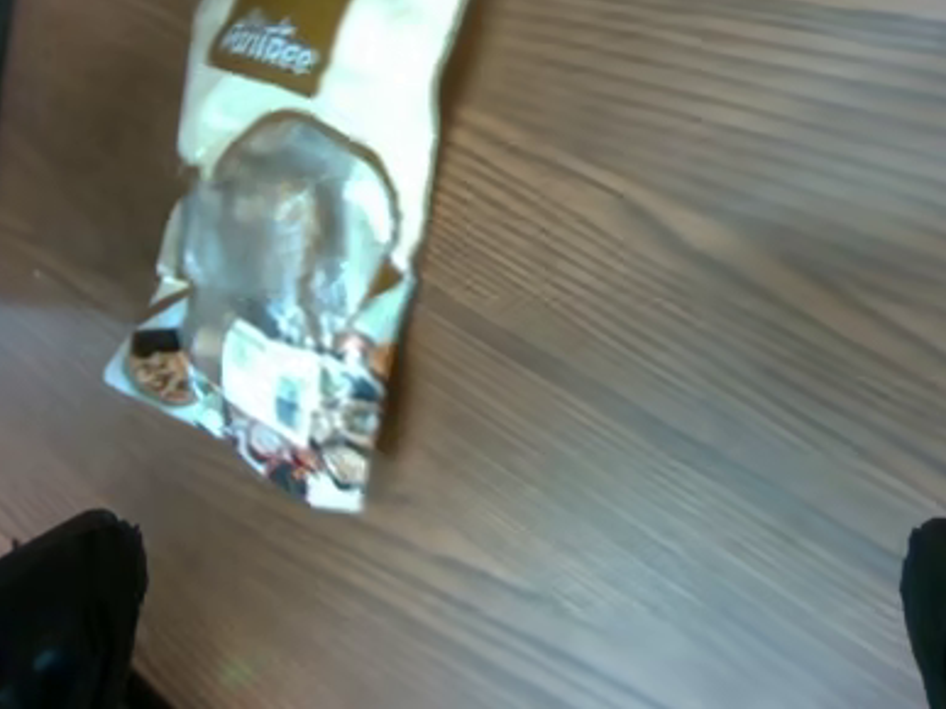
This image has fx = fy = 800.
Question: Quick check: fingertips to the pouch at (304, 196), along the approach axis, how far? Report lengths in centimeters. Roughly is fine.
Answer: 23 centimeters

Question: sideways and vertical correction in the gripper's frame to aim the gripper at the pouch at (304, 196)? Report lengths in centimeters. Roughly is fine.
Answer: Left 10 centimeters / down 4 centimeters

